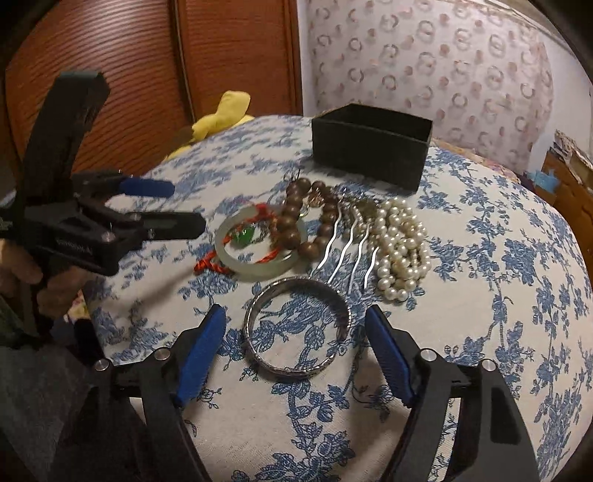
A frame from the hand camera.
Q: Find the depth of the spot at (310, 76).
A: 182.0 centimetres.
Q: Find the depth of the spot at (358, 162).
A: 22.8 centimetres.
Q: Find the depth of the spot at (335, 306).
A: 13.4 centimetres.
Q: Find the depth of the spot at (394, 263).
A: 13.8 centimetres.
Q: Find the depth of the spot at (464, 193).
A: 20.9 centimetres.
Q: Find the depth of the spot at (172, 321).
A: 13.2 centimetres.
